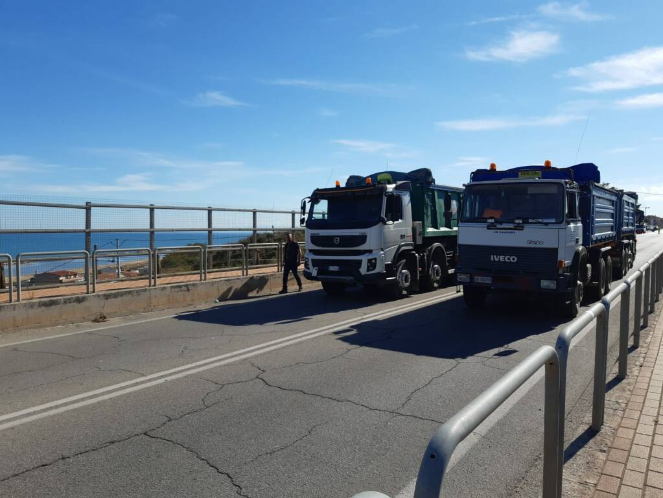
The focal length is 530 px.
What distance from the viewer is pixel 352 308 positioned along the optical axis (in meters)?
12.2

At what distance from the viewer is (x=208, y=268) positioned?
602 inches

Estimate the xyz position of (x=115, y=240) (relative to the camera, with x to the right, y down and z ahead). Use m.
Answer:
(-5.14, -0.21, 12.69)

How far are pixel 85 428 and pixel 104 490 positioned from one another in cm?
133

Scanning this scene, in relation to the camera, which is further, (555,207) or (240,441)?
(555,207)

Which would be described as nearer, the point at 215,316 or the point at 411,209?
the point at 215,316

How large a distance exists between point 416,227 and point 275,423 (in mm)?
9964

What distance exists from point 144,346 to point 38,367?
61.5 inches

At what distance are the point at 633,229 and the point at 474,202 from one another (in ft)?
38.8

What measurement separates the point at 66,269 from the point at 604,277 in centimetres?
1245

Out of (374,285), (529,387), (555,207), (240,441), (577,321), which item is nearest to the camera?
(577,321)

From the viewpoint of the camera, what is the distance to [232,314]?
38.8ft

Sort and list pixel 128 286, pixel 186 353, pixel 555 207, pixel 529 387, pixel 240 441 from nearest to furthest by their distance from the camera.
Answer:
pixel 240 441 < pixel 529 387 < pixel 186 353 < pixel 555 207 < pixel 128 286

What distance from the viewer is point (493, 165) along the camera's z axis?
1148 cm

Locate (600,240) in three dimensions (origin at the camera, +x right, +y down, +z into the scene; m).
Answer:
(6.40, -0.19, 12.71)

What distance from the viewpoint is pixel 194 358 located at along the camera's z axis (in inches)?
296

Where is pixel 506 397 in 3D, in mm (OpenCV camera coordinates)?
(797, 675, 2434)

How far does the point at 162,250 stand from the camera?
44.5 feet

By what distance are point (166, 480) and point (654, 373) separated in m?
5.58

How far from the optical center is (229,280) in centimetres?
1498

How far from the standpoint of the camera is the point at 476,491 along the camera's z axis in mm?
3758

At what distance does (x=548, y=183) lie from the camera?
10000 mm

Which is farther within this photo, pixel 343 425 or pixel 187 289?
pixel 187 289
